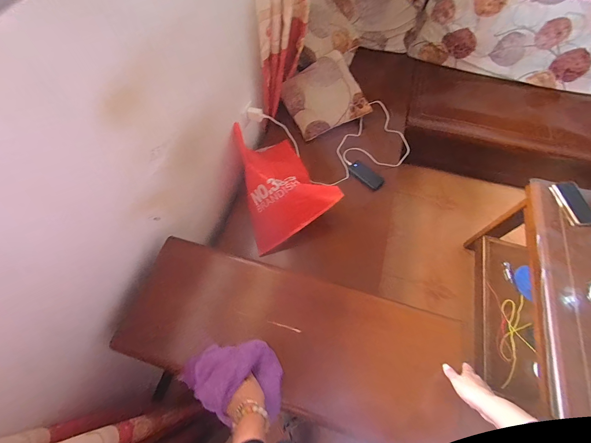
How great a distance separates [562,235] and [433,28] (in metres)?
1.133

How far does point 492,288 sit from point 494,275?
0.063 metres

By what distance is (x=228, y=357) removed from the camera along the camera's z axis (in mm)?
578

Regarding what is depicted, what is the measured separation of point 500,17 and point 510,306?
1.300 meters

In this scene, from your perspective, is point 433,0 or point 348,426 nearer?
point 348,426

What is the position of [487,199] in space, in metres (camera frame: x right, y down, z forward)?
(0.956, -0.110, 1.424)

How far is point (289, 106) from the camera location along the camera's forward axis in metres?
1.317

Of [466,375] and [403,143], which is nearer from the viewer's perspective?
[466,375]

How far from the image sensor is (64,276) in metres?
0.591

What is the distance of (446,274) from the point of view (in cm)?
130.5

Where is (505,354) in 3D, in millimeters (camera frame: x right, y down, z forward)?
(748, 475, 1021)

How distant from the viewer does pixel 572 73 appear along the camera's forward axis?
4.491 feet

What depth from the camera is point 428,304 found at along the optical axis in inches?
49.68

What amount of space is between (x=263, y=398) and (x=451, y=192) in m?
1.348

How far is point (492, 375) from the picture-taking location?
38.77 inches

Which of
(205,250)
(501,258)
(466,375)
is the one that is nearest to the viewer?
(466,375)

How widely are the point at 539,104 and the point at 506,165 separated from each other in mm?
434

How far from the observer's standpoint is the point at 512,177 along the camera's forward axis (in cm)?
141.2

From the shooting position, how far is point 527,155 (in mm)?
1315

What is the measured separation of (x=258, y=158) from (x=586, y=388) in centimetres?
114.7

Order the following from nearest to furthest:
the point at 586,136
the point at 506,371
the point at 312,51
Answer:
the point at 506,371, the point at 312,51, the point at 586,136

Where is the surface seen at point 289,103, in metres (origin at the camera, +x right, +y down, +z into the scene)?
(-0.030, -0.546, 1.310)

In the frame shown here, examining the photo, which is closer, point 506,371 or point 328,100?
point 506,371
